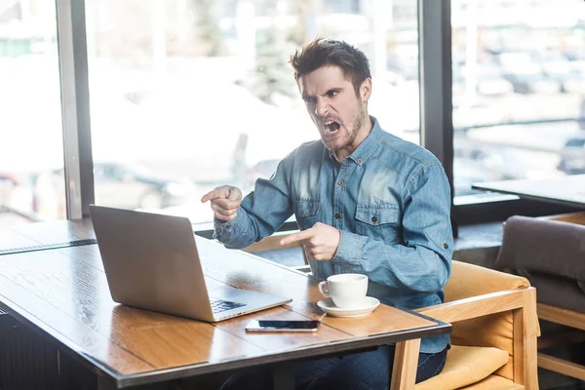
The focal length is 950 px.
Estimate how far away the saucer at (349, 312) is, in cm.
194.2
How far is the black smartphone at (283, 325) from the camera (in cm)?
185.9
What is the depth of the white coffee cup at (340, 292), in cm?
194.4
